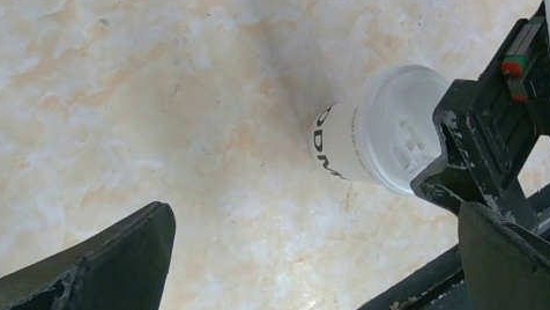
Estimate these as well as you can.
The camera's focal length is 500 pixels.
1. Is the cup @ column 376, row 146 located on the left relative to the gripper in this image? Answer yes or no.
no
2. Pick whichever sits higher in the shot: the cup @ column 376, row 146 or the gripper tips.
the cup @ column 376, row 146
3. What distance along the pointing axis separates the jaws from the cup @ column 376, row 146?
13.6 cm
